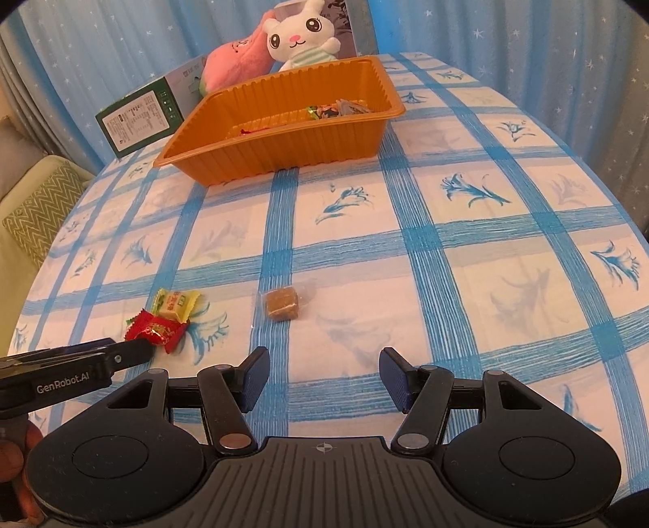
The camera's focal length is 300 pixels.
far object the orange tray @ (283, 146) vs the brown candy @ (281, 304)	The orange tray
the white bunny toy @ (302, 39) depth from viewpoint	39 cm
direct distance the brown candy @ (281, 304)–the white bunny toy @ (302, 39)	46 cm
